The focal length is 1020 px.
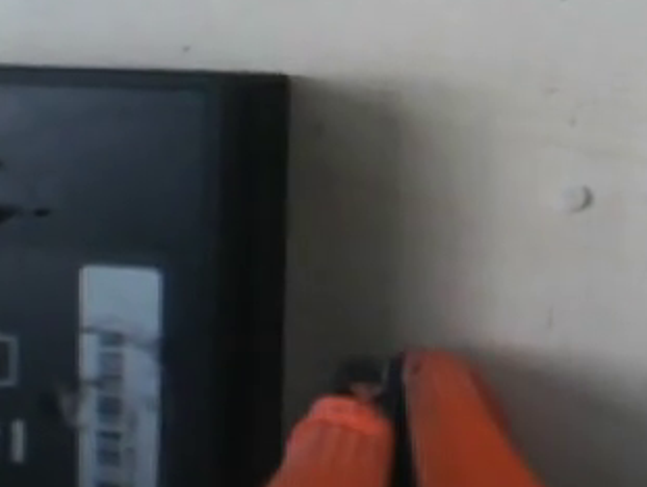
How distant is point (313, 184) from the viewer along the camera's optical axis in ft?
0.425

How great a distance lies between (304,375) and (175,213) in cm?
3.6

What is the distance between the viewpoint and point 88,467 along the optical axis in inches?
4.40

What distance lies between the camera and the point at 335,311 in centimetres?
13.1

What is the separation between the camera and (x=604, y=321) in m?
0.122

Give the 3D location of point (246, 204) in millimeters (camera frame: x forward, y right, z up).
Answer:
(110, -8, 4)

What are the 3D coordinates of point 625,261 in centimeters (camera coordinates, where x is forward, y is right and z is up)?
(12.0, 3.6, -0.2)

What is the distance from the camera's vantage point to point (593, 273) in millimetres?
122

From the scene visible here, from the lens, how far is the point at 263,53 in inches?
5.08

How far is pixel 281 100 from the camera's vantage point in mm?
125

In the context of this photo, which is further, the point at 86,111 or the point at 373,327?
the point at 373,327

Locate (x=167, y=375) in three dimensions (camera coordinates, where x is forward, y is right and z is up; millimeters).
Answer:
(108, -16, -13)

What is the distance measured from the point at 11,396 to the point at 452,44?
63 mm

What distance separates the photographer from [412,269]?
0.128m

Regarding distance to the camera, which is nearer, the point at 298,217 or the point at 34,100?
the point at 34,100

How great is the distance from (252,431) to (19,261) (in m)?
0.032

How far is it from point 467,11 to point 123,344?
5.5cm

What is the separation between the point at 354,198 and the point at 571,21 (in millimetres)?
34

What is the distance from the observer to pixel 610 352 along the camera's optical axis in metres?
0.122
